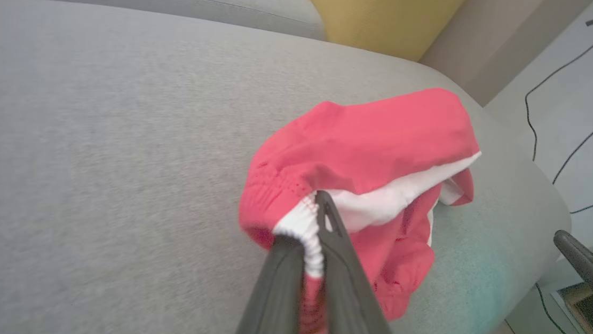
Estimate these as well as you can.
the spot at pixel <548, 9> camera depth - 58.9 centimetres
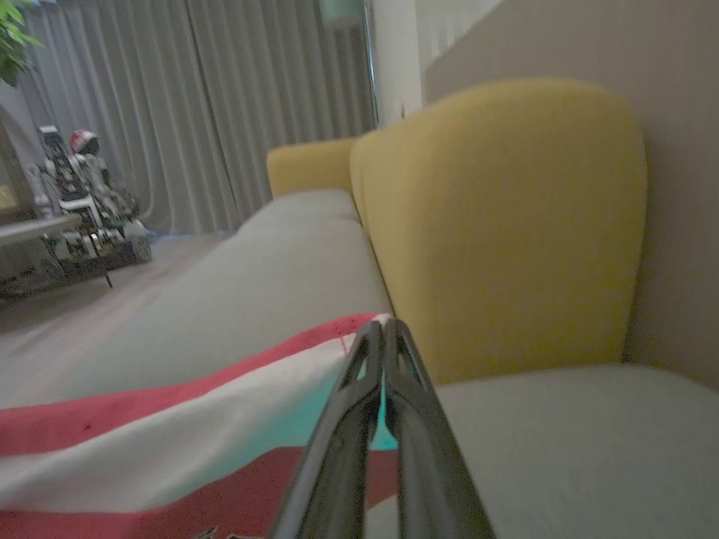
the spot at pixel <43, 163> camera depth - 250.5 centimetres
